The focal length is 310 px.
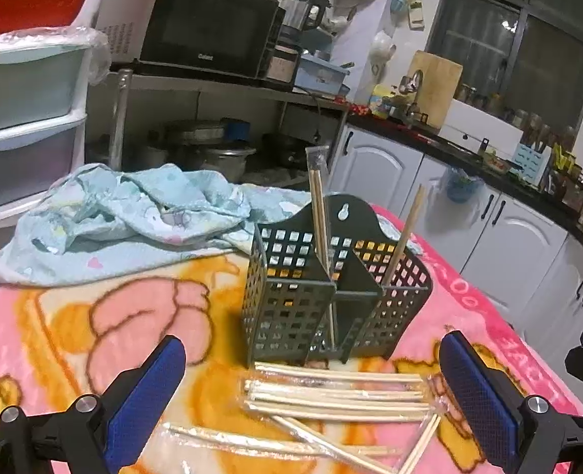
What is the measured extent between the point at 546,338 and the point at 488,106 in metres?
1.410

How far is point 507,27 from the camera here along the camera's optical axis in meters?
1.382

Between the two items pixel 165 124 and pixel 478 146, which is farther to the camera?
pixel 478 146

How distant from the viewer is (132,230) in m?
0.401

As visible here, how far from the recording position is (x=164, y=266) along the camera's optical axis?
0.387m

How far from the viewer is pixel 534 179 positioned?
1456 millimetres

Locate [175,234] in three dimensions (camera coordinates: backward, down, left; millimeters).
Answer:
(-417, -5, 162)

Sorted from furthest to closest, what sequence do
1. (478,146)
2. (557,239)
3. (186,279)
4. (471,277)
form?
(478,146) > (471,277) > (557,239) > (186,279)

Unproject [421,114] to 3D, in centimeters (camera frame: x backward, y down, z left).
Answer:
(-172.9, -77.5, -79.4)

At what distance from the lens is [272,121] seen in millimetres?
1621

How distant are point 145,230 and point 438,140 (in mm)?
1742

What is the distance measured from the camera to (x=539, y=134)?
1.402 metres

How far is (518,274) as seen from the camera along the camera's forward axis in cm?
123.0

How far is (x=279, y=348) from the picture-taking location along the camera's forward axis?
291 mm

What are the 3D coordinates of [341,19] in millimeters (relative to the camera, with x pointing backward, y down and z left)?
(-1286, -1100, -233)

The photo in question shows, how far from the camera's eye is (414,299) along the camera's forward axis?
0.300 meters

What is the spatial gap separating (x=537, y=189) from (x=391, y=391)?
1794 mm

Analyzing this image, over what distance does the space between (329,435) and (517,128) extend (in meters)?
2.035

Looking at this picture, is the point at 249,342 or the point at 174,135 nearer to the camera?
the point at 249,342

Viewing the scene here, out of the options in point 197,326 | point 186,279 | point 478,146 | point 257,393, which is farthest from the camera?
point 478,146

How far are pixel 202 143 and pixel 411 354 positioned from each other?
2.861 feet

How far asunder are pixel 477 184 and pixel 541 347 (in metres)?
0.771

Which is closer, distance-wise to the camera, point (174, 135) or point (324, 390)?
point (324, 390)
